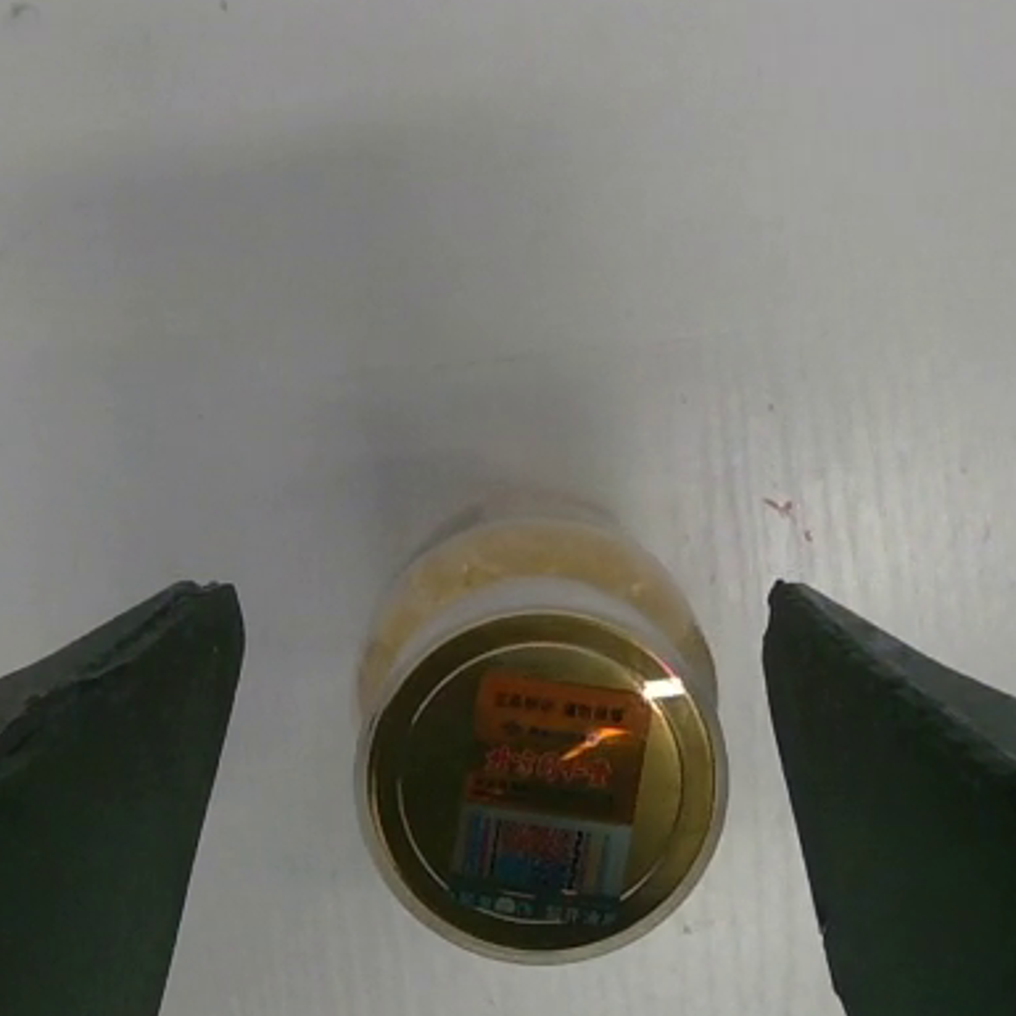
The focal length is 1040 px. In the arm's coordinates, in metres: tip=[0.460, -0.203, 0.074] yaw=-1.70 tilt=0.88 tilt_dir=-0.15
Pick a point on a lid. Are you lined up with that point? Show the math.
Lid: pixel (542, 782)
Going straight down, the gripper lands at: (495, 602)
Gap right in the image ≈ 0.005 m
Gap up in the image ≈ -0.013 m
Image right, in the arm's axes = (cos(yaw), sin(yaw)) = (cos(-1.70), sin(-1.70)) = (-0.129, -0.992)
Image up, in the arm's axes = (-sin(yaw), cos(yaw)) = (0.992, -0.129)
Move = gap right × image right + gap up × image up = 0.005 × (-0.129, -0.992) + (-0.013) × (0.992, -0.129) = (-0.014, -0.003) m
Goal = tip + move = (0.460, -0.203) + (-0.014, -0.003) = (0.446, -0.206) m
Length of the move = √((-0.014)² + (-0.003)²) = 0.014 m
Lined up (within 0.02 m)? 0.014 < 0.02, so yes
